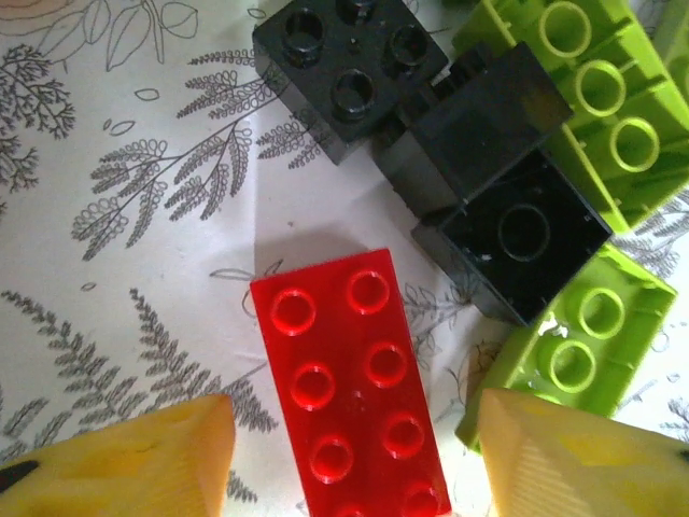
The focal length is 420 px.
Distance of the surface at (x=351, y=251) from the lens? 11.1 cm
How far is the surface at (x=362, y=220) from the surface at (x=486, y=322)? 4.5 cm
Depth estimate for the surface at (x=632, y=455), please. 6.5 cm
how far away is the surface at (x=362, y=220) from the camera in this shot 11.1 cm
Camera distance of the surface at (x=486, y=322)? 11.7 cm
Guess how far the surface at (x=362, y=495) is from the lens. 9.0 cm
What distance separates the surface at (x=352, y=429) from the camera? 9.0 cm
